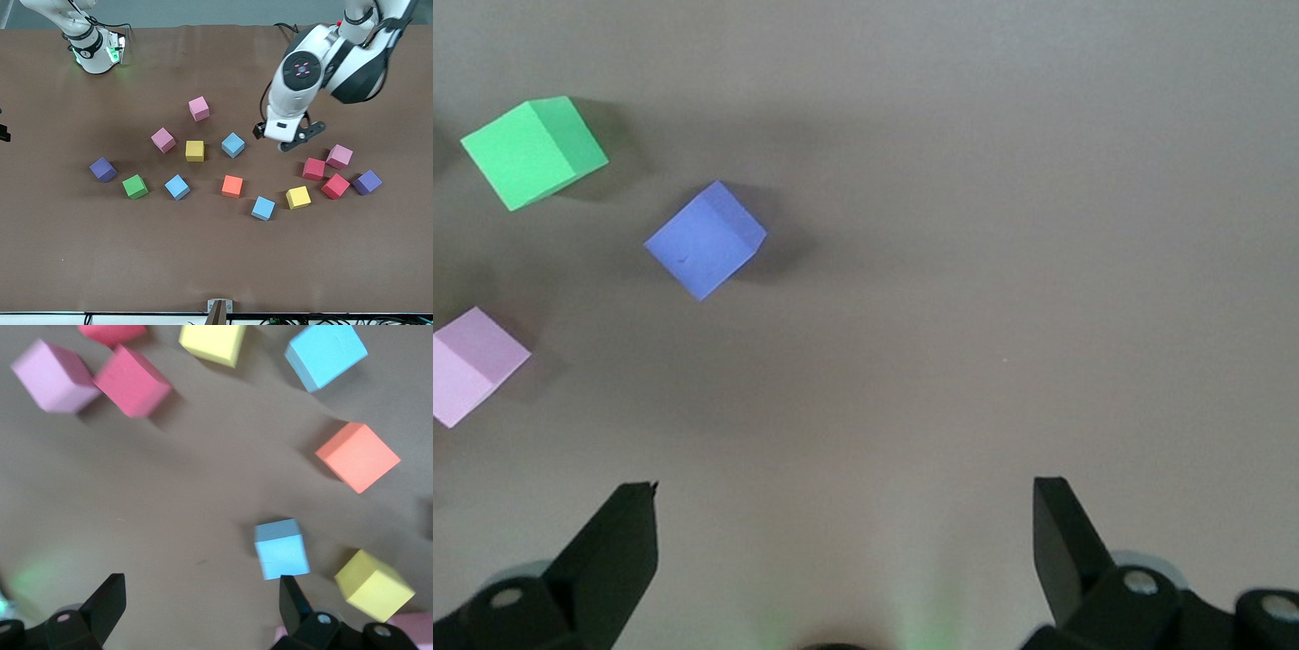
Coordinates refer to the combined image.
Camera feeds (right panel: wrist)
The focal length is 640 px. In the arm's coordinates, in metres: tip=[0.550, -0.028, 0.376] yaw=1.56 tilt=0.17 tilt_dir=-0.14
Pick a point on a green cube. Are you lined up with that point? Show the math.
Green cube: at (534, 151)
Spot straight below the gripper: (880, 194)
Error right in the picture ≈ -0.247 m
Error up in the picture ≈ 0.046 m
Picture right, in the arm's axes = (cos(yaw), sin(yaw)) = (cos(1.56), sin(1.56)) = (0.011, 1.000)
Picture up, in the arm's axes = (-sin(yaw), cos(yaw)) = (-1.000, 0.011)
Move = error right × picture right + error up × picture up = -0.247 × (0.011, 1.000) + 0.046 × (-1.000, 0.011) = (-0.049, -0.246) m
Target = tip + move = (0.550, -0.028) + (-0.049, -0.246) = (0.501, -0.274) m
Distance to move = √((-0.049)² + (-0.246)²) = 0.251 m
Lined up (within 0.02 m)? 0.251 ≥ 0.02, so no
